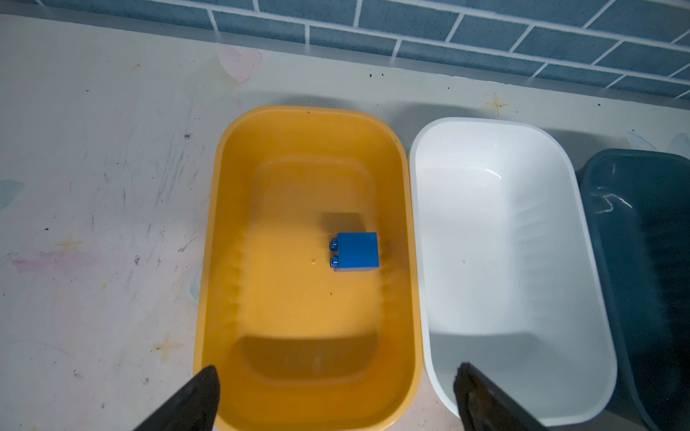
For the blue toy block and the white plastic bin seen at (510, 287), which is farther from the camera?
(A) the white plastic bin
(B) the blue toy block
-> A
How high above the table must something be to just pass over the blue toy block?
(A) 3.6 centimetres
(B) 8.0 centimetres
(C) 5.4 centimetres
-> A
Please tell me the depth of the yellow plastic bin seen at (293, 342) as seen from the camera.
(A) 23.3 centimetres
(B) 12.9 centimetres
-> A
